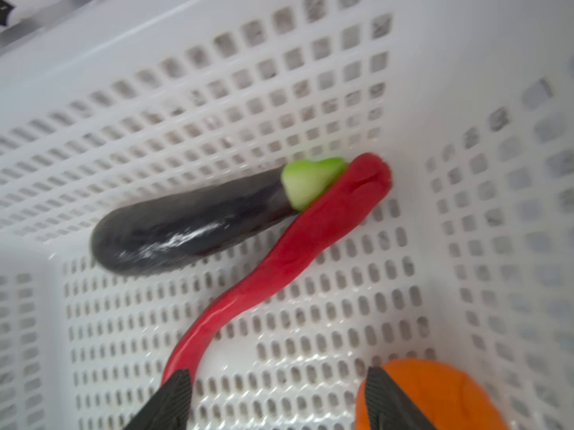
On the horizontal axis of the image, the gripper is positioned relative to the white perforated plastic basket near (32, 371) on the right.
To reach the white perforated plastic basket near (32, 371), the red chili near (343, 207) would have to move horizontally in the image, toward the left.
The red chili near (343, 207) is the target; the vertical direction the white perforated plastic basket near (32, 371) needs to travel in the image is up.
